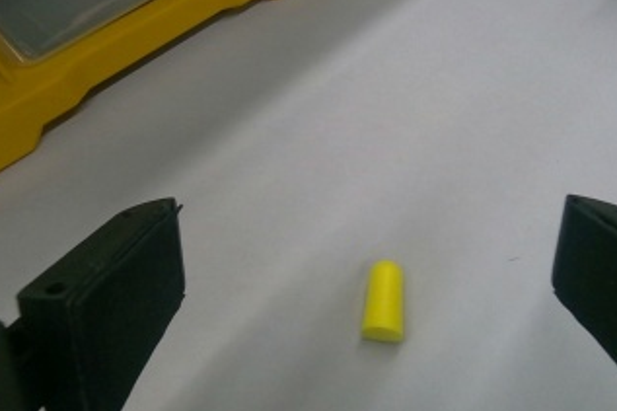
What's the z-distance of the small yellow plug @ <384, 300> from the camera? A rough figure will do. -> 13 cm
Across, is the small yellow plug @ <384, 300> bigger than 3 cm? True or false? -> False
